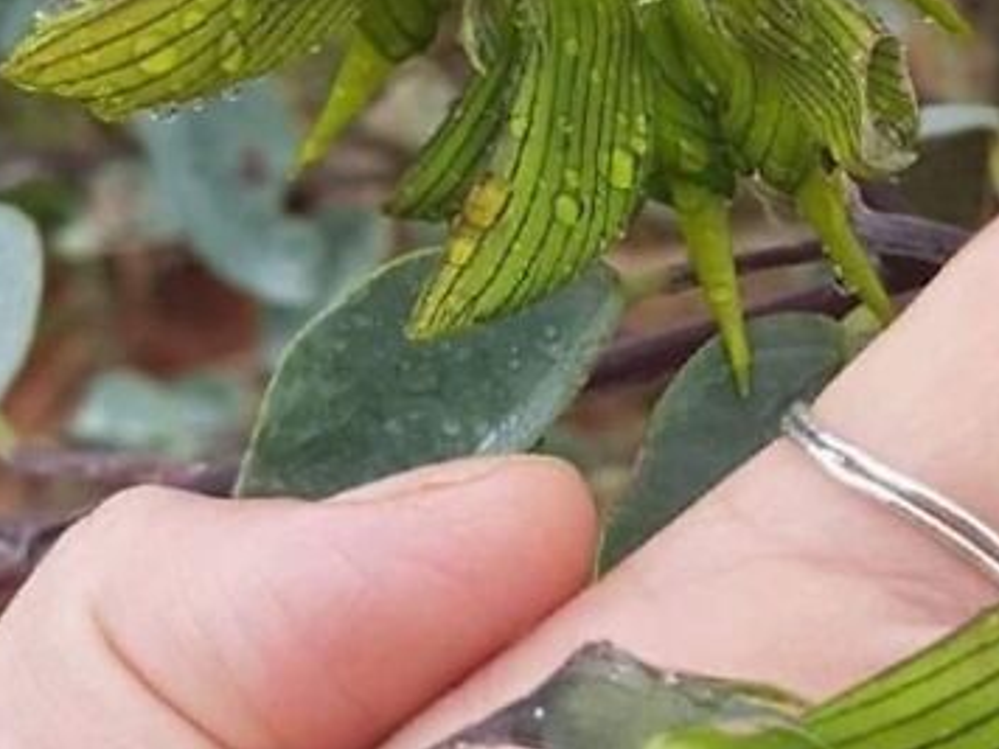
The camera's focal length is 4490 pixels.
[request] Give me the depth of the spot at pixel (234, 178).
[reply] The camera sees the spot at pixel (234, 178) at a depth of 37.6 cm.
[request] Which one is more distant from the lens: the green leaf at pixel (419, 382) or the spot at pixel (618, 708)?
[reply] Of the green leaf at pixel (419, 382) and the spot at pixel (618, 708), the more distant from the viewpoint is the green leaf at pixel (419, 382).
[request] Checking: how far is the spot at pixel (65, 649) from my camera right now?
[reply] The camera sees the spot at pixel (65, 649) at a depth of 24.6 cm.
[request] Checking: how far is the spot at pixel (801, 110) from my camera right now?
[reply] Measured from the camera, the spot at pixel (801, 110) is 22.3 cm away.
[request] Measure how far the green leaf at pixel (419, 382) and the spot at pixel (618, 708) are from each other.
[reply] A string stretched from the green leaf at pixel (419, 382) to the spot at pixel (618, 708) would measure 4.8 cm.
